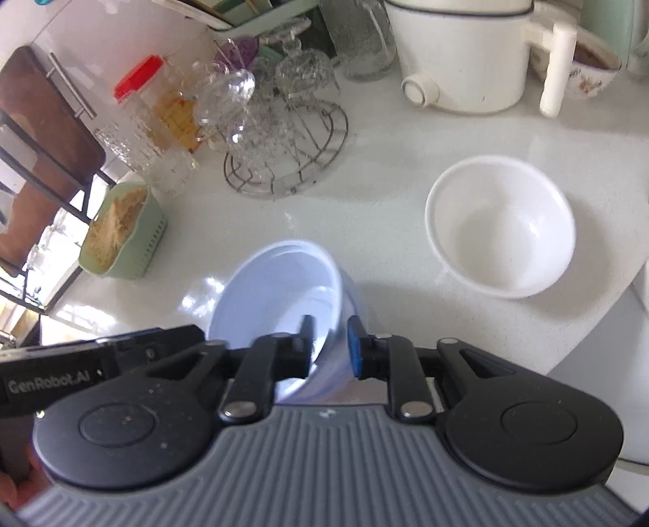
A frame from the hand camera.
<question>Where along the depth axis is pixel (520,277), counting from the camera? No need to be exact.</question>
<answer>21 centimeters</answer>
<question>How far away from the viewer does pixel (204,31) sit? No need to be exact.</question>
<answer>34 centimeters</answer>
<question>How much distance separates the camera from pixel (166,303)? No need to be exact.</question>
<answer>31 centimeters</answer>
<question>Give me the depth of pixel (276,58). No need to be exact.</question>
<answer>29 centimeters</answer>
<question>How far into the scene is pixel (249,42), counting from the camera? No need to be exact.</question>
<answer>27 centimeters</answer>
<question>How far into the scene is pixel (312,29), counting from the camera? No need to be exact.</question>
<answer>35 centimeters</answer>
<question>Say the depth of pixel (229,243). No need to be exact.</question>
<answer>32 centimeters</answer>
